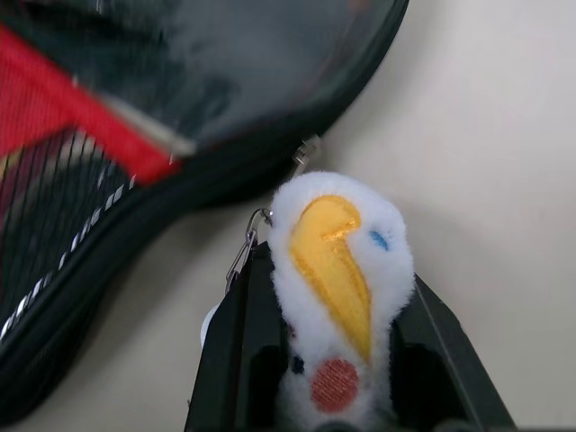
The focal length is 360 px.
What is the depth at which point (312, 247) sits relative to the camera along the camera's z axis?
66mm

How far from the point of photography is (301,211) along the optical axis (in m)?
0.07

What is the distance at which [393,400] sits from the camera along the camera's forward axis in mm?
64

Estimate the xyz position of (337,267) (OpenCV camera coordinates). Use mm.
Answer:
(10, 9, 64)

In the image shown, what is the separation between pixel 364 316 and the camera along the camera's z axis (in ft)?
0.21

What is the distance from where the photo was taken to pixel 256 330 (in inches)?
2.46

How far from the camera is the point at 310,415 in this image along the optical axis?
0.06 m

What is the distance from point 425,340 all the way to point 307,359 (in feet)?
0.07

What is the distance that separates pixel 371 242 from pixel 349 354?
0.02 metres

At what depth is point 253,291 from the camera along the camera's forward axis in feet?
0.23

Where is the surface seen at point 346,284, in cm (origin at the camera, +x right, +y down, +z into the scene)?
(1.1, 1.2, 6.3)

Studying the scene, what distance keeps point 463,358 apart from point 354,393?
19 mm

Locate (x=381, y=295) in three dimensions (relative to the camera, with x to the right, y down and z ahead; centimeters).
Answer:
(1.8, 1.4, 6.5)

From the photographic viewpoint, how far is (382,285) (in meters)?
0.07

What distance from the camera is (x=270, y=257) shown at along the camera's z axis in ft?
0.26

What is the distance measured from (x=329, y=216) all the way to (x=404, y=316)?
0.02m
